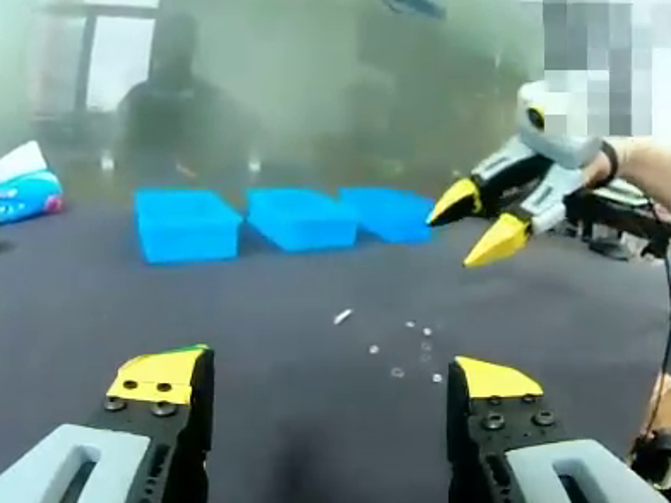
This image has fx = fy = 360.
quick q: the spot at pixel column 221, row 52 farther from cam than the spot at pixel column 286, row 288?
[A] Yes
[B] No
A
Give the 3D distance separating the spot at pixel column 497, row 173 and the spot at pixel column 286, row 288.
[A] 20 in
[B] 87 in
[C] 41 in
[D] 9 in
D
Tell me the distance from the camera to the spot at pixel column 435, row 281.
[A] 17 in
[B] 31 in
[C] 56 in
[D] 9 in
A
Camera distance of the spot at pixel column 409, row 385?
[A] 5 in
[B] 10 in
B
The spot at pixel column 327, row 497 — depth?
[A] 13 in
[B] 6 in
B
How far does the spot at pixel column 242, row 337 lie from the point of view of this shot?
[A] 11 in
[B] 22 in
A
camera to the spot at pixel column 497, row 173 distance pls
[A] 12 in
[B] 21 in
[C] 7 in
A
Please compute the straight-line distance between the spot at pixel column 327, row 497 and the spot at pixel column 435, row 281.
[A] 12 in
[B] 6 in
A
